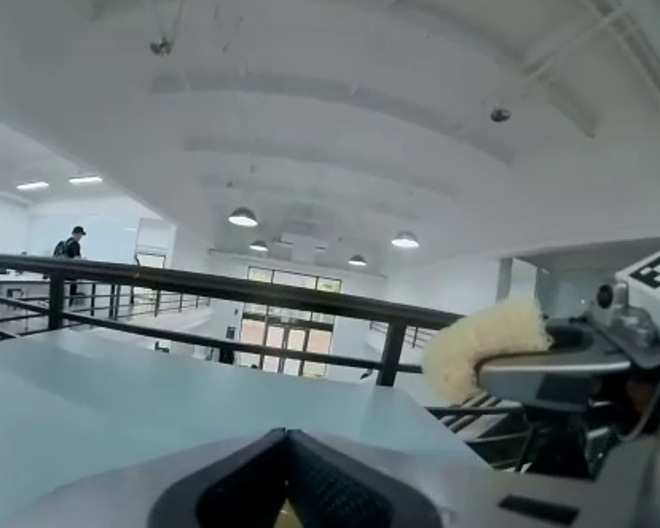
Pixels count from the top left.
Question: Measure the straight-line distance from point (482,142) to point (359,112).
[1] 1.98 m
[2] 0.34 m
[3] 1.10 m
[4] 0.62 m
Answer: 1

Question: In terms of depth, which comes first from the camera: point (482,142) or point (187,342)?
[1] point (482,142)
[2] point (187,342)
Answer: 2

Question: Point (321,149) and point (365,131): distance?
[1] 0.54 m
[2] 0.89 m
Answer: 2

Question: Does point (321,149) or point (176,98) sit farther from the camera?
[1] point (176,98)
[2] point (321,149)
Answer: 2

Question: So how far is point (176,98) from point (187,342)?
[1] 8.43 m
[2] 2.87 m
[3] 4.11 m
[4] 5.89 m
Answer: 3

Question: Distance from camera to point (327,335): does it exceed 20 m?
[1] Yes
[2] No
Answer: 2

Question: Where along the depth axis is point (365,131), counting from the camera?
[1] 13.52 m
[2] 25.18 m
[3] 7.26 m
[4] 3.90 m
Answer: 4

